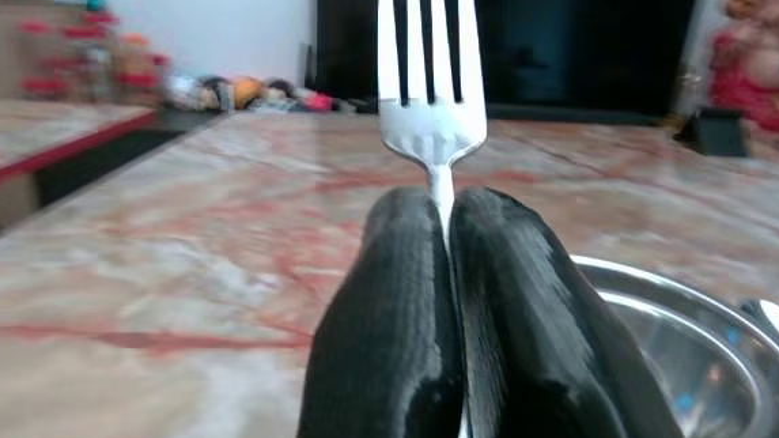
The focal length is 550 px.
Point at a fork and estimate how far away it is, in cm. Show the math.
Pixel: (435, 133)
Opposite edges: (379, 110), (485, 102)
Size in pixels = sqrt((485 - 379)^2 + (110 - 102)^2) = 106 px
Real size ≈ 2.4 cm
Depth = focal length * real size / size in pixels = 550 * 2.4 / 106 = 12.5 cm
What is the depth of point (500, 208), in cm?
8.1
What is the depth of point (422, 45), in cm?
13.0
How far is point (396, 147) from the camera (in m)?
0.11
